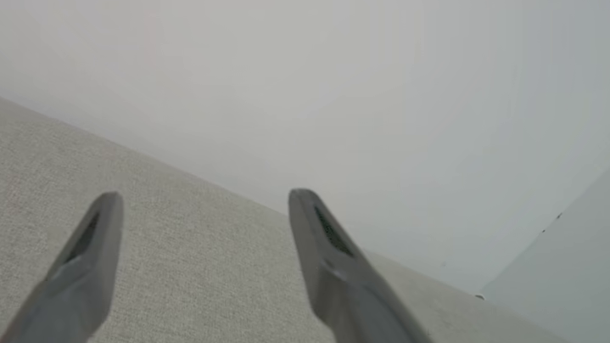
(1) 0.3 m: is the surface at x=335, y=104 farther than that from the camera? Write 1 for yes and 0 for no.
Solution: 1
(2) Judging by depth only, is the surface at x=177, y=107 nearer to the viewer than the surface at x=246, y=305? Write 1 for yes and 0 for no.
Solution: 0
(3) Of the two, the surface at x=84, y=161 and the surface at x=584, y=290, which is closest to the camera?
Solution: the surface at x=84, y=161
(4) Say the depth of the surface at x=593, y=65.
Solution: 0.680 m
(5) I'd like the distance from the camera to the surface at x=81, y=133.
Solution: 0.386 m
